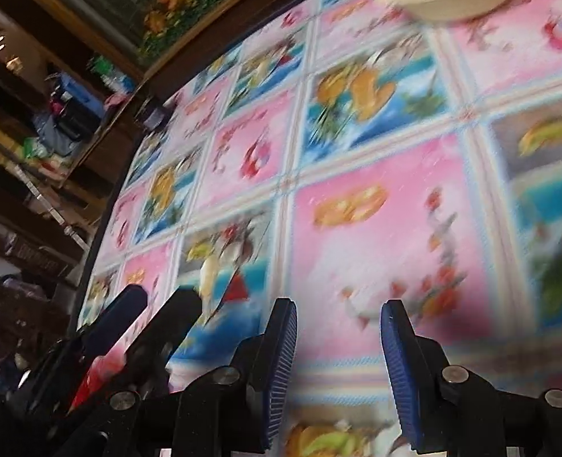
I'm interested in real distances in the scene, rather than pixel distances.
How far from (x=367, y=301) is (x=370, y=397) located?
2.10 inches

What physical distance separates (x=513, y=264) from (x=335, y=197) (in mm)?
129

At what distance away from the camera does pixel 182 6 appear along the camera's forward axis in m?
1.16

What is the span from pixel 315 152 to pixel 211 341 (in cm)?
17.0

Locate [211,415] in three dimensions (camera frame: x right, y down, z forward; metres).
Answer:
(-0.017, 0.041, 0.069)

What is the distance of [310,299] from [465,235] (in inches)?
3.94

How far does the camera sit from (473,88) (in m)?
0.20

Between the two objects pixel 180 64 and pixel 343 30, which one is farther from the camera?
pixel 180 64

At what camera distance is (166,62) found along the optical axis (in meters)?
1.32

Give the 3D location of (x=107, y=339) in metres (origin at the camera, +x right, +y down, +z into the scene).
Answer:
(-0.109, 0.067, 0.190)

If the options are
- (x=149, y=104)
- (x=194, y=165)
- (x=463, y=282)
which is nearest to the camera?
(x=463, y=282)

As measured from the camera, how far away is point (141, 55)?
1.39m

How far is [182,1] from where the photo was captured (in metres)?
1.14

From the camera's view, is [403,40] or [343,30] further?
[343,30]

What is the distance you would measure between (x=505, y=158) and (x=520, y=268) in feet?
0.22

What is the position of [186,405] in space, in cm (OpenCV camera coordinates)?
(-2.3, 4.1, 7.2)

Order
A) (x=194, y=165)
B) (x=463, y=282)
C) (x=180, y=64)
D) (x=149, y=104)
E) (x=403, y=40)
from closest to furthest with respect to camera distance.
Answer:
(x=463, y=282)
(x=403, y=40)
(x=194, y=165)
(x=149, y=104)
(x=180, y=64)

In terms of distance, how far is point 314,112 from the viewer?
12.10 inches

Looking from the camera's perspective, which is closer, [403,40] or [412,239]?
[412,239]

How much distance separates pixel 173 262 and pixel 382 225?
0.23m

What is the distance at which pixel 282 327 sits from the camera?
10.6cm

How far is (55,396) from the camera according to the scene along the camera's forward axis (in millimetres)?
148

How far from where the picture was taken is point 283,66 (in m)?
0.41
